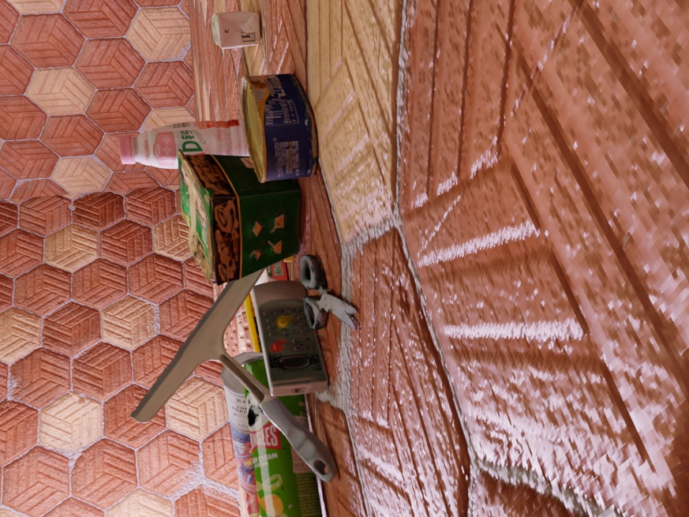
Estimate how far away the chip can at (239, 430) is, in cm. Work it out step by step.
Edge pixels: (252, 351), (246, 492)
Physical span across the line of sight ≈ 18.6 cm
Span in pixels = sqrt((252 - 246)^2 + (492 - 351)^2) = 141 px
Focal length ≈ 720 px
Depth = focal length * physical span / span in pixels = 720 * 18.6 / 141 = 95.0 cm
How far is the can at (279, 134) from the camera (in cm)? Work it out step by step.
Edge pixels: (274, 74), (286, 179)
Physical span across the line of sight ≈ 9.8 cm
Span in pixels = sqrt((286 - 274)^2 + (179 - 74)^2) = 106 px
Depth = focal length * physical span / span in pixels = 720 * 9.8 / 106 = 66.6 cm
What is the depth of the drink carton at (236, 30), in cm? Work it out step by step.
Edge pixels: (212, 30), (260, 30)
Physical span across the line of sight ≈ 6.2 cm
Span in pixels = 260 - 212 = 48 px
Depth = focal length * physical span / span in pixels = 720 * 6.2 / 48 = 93.0 cm
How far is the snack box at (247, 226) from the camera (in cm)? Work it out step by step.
Edge pixels: (221, 155), (221, 284)
Physical span across the line of sight ≈ 13.4 cm
Span in pixels = 284 - 155 = 129 px
Depth = focal length * physical span / span in pixels = 720 * 13.4 / 129 = 74.8 cm
